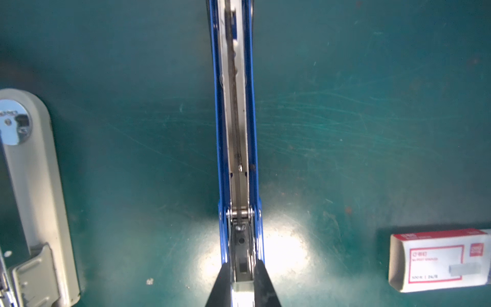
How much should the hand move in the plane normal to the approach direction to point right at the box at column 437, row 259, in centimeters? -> Right 14.8 cm, down 2.5 cm.
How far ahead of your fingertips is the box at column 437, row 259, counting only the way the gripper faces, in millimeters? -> 24 mm.
